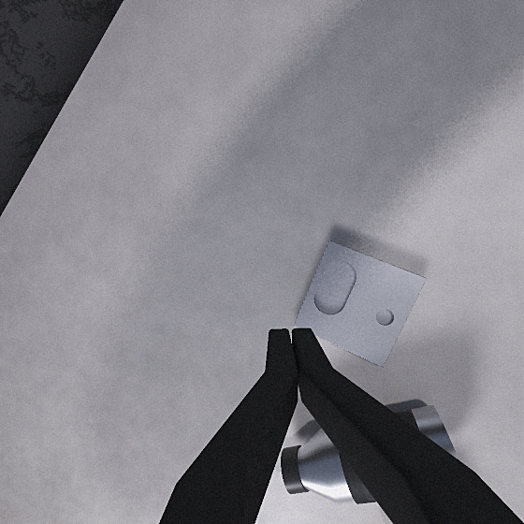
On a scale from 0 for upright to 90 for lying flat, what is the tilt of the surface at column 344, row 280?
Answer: approximately 90°
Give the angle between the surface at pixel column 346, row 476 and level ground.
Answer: approximately 16°
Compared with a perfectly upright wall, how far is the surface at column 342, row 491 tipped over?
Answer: approximately 85°
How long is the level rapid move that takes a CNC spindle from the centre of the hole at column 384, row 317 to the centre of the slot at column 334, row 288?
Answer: approximately 4 centimeters
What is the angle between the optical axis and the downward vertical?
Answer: approximately 16°
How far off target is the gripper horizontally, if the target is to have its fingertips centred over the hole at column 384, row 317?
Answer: approximately 5 centimeters
